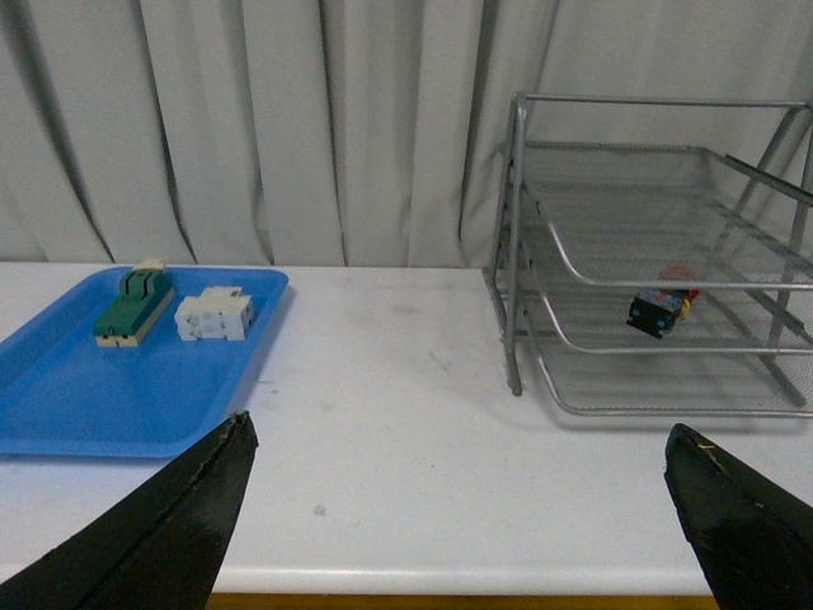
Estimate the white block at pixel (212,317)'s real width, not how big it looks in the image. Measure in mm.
Around 84 mm
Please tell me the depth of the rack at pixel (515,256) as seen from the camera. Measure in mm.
Around 513 mm
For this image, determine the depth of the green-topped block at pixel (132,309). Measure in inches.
Around 22.9 in
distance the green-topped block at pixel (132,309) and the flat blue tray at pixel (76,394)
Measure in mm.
Around 117 mm
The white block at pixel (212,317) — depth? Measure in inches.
Around 22.3 in
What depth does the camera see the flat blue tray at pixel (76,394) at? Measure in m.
Around 0.503 m
